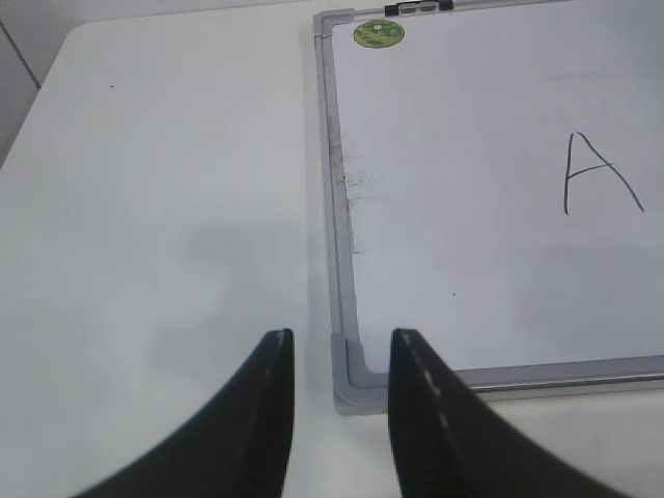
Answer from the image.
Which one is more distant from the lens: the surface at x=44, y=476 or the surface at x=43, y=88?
the surface at x=43, y=88
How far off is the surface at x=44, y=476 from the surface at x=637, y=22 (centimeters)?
66.3 centimeters
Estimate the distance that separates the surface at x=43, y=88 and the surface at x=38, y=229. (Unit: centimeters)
20.9 centimeters
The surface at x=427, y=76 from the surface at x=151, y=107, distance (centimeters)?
28.2 centimeters
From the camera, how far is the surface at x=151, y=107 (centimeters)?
52.5 centimeters
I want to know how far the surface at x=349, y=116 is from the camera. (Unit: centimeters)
48.7 centimeters
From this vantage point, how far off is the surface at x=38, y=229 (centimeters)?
43.6 centimeters
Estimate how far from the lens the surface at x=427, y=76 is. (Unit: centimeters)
51.5 centimeters
